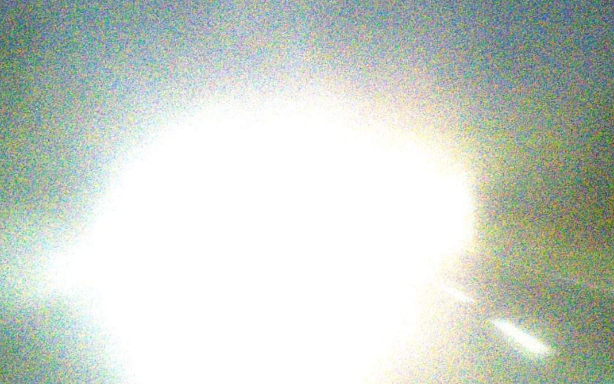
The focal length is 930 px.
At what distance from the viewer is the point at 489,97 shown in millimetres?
56318

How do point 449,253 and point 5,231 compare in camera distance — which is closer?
point 5,231

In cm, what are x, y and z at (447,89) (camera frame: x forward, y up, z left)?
(5667, 599, -868)

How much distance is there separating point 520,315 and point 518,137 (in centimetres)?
4587

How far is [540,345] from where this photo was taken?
36.9ft

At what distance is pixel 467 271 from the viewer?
56.5 meters

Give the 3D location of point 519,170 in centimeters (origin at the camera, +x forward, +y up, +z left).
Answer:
(5603, 126, -1298)

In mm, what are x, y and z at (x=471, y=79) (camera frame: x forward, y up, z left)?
(56348, 6534, -10050)

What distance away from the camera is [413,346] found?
405 inches

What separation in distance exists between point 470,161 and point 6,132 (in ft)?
92.1

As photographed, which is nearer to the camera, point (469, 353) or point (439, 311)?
point (469, 353)

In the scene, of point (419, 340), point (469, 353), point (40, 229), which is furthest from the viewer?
point (40, 229)

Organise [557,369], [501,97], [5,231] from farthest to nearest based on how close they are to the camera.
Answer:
1. [501,97]
2. [5,231]
3. [557,369]

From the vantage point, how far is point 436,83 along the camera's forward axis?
56.7 m

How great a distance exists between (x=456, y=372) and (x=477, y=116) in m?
49.2

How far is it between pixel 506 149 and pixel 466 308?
9613mm

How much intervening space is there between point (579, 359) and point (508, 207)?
4798cm

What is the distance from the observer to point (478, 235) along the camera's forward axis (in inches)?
2229

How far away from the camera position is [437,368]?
28.9 ft

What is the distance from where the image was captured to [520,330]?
1175 centimetres

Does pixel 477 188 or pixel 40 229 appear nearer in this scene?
pixel 40 229

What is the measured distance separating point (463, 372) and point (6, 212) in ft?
111

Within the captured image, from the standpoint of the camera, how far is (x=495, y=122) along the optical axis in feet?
185
